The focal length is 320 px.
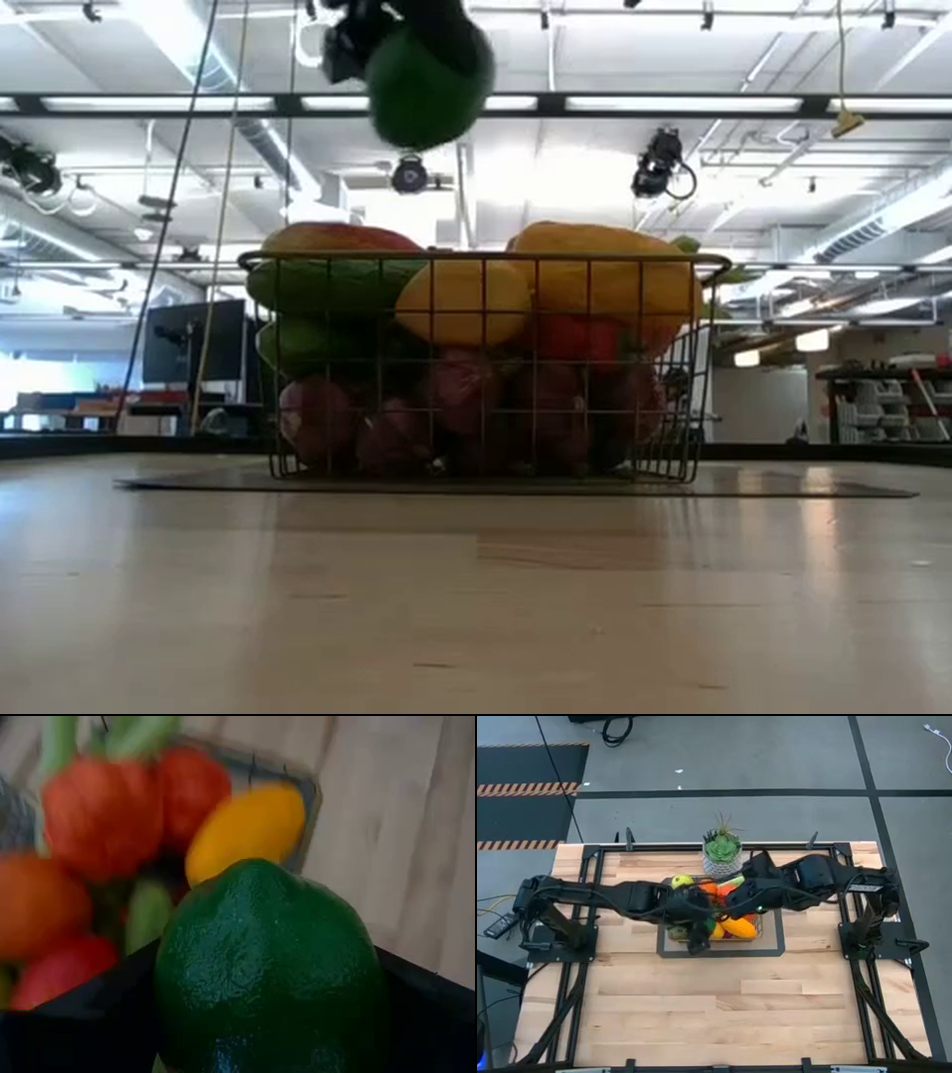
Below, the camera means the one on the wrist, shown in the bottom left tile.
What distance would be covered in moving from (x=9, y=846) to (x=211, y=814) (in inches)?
8.29

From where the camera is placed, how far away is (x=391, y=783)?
39.3 centimetres

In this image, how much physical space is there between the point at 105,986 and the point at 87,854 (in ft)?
0.473

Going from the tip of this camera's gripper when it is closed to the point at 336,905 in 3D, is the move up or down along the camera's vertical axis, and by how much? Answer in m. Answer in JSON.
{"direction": "up", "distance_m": 0.017}

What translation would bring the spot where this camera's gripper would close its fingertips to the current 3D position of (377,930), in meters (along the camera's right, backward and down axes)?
(0.141, -0.234, 0.018)

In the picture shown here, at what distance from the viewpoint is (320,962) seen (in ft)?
0.233

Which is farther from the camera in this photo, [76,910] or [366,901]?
[366,901]

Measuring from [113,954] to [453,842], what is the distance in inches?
15.32

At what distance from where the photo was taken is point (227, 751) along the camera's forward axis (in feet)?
1.289

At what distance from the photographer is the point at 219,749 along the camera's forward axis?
393 millimetres

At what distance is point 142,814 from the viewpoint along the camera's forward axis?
0.195 metres

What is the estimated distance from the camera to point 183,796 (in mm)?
221

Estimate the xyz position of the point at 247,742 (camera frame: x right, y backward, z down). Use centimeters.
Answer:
(1.3, -39.7, -18.7)

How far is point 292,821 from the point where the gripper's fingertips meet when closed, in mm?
127

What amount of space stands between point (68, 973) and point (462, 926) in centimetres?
38.1

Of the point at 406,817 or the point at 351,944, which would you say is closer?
the point at 351,944

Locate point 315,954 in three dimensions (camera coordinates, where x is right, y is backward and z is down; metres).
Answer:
(0.017, -0.071, 0.013)

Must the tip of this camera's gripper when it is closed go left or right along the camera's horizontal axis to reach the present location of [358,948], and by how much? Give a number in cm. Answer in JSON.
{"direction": "right", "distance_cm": 2.0}

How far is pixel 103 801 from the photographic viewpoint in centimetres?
17.7

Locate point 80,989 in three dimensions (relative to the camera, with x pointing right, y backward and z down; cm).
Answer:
(-3.3, -6.6, 2.0)

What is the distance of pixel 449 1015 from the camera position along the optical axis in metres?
0.060

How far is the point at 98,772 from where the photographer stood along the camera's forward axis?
0.585 ft

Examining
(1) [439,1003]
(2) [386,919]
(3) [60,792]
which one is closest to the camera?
(1) [439,1003]

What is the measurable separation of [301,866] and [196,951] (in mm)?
298

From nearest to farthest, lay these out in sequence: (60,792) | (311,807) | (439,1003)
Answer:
(439,1003), (60,792), (311,807)

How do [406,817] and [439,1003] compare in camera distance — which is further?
[406,817]
